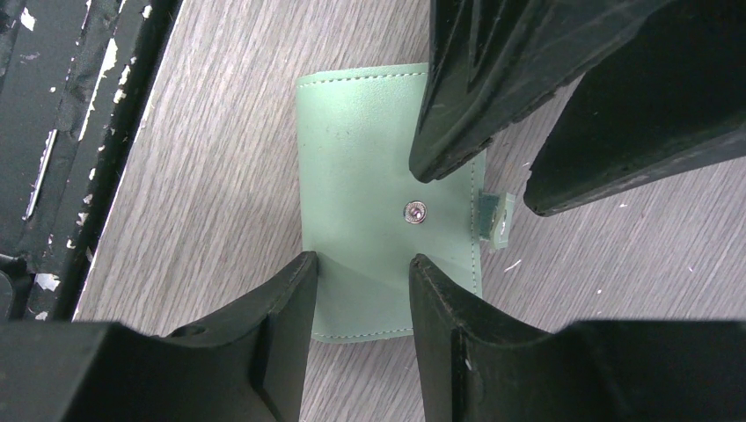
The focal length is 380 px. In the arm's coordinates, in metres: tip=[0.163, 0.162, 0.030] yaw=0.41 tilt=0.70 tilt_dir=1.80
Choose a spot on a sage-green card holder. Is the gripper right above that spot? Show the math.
Sage-green card holder: at (358, 103)
Spot straight below the gripper: (360, 261)
Offset right in the image ≈ -0.001 m
Offset up in the image ≈ 0.060 m
Image right, in the arm's axes = (cos(yaw), sin(yaw)) = (cos(0.41), sin(0.41)) = (0.917, 0.399)
Image up, in the arm's axes = (-sin(yaw), cos(yaw)) = (-0.399, 0.917)
Move = offset right × image right + offset up × image up = -0.001 × (0.917, 0.399) + 0.060 × (-0.399, 0.917) = (-0.025, 0.055) m
New position = tip + move = (0.163, 0.162) + (-0.025, 0.055) = (0.138, 0.217) m
Length of the move = √((-0.025)² + 0.055²) = 0.060 m
Lined up (within 0.02 m)? 0.060 ≥ 0.02, so no
